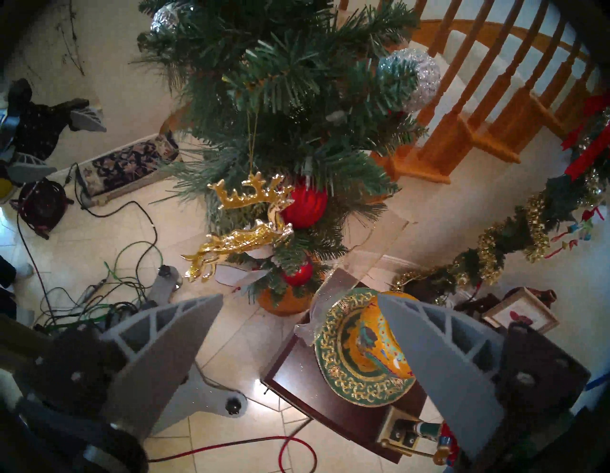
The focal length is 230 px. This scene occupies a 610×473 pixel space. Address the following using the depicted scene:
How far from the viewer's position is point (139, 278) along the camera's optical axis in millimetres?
1125

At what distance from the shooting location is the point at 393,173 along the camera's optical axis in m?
0.798

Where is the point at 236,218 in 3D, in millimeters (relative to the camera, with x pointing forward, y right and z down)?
(240, -66, -16)

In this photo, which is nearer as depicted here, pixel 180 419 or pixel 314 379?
pixel 314 379

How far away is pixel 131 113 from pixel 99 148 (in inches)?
12.71

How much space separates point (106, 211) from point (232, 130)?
155.4 cm

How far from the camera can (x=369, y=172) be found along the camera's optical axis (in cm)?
22.1

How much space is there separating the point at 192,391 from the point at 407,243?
47.62 inches

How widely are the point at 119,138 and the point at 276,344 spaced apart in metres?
1.610

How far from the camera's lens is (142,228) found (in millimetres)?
1270

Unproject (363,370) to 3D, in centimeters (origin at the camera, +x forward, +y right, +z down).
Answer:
(46.6, 13.3, 29.0)

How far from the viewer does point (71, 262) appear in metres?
1.072

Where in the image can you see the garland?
(488, 255)

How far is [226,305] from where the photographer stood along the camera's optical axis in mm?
1144

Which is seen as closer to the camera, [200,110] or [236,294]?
[200,110]

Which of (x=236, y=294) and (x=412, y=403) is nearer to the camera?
(x=412, y=403)

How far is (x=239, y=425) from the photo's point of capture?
88.1 centimetres

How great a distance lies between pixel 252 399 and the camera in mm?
948
